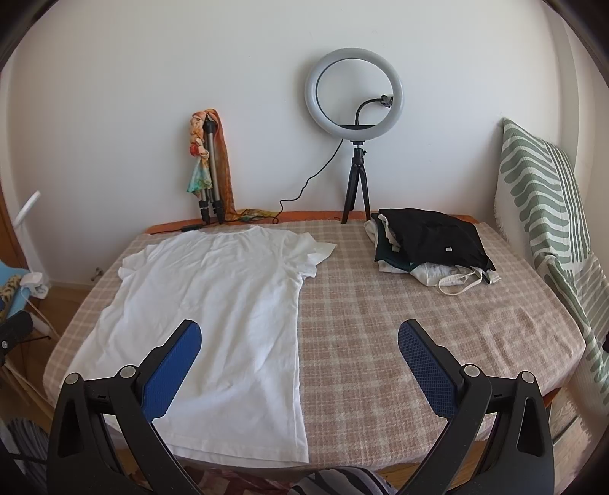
Query: which is deeper pixel (313, 430) or pixel (354, 204)
1) pixel (313, 430) 2) pixel (354, 204)
Result: 2
Query: Find the real distance, not the image one, between pixel (354, 204) and pixel (393, 77).
1) 84.6 cm 2) 39.1 cm 3) 183.1 cm
Result: 2
Query: Of the two, pixel (290, 253) and pixel (158, 363), which is closest to the camera?
1) pixel (158, 363) 2) pixel (290, 253)
Result: 1
Query: How much distance separates the camera from pixel (295, 120)?
1) 56.5 cm 2) 266.8 cm 3) 122.8 cm
Result: 1
